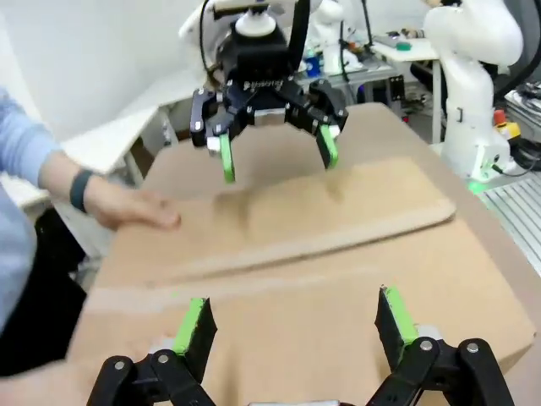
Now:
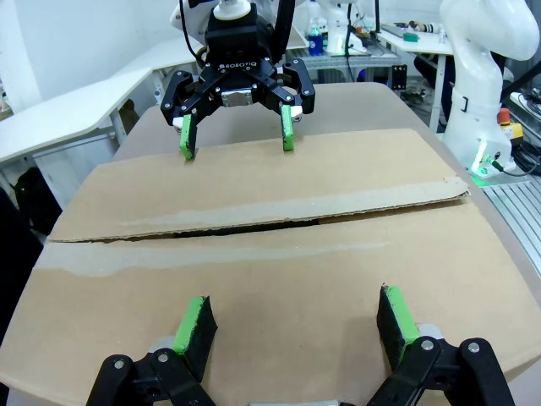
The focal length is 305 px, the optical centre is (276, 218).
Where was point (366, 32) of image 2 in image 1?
[360, 46]
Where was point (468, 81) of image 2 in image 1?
[460, 92]
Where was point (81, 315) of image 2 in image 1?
[140, 349]
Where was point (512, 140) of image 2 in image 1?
[510, 140]
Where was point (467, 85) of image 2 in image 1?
[460, 96]
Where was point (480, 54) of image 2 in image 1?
[468, 64]
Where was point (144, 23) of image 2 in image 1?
[143, 59]
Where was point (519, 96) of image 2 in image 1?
[513, 93]
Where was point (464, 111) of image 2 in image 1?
[460, 121]
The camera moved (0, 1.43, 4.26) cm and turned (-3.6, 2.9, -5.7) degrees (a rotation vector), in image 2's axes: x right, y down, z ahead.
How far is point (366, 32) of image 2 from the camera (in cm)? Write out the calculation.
Match in image 1: (360, 46)
Lens distortion: too large to triangulate
Depth: about 175.9 cm
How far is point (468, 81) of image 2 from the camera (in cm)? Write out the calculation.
Match in image 1: (460, 92)
Lens distortion: too large to triangulate
Depth: about 49.2 cm
